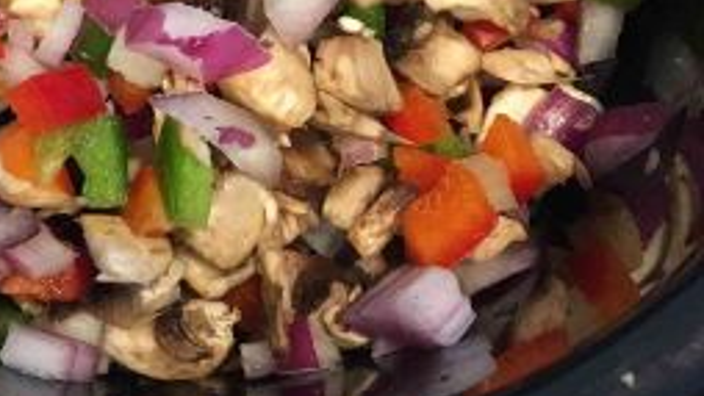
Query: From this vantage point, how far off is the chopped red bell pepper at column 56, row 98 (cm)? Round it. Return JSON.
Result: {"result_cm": 49}
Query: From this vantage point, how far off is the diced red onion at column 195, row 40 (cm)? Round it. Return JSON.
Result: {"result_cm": 49}
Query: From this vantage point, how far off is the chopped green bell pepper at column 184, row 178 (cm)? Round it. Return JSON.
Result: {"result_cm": 49}
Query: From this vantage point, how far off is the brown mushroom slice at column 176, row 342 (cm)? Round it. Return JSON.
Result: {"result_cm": 49}
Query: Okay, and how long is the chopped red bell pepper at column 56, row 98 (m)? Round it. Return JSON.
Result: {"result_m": 0.02}
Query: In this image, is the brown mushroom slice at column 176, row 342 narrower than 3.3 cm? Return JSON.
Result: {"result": true}
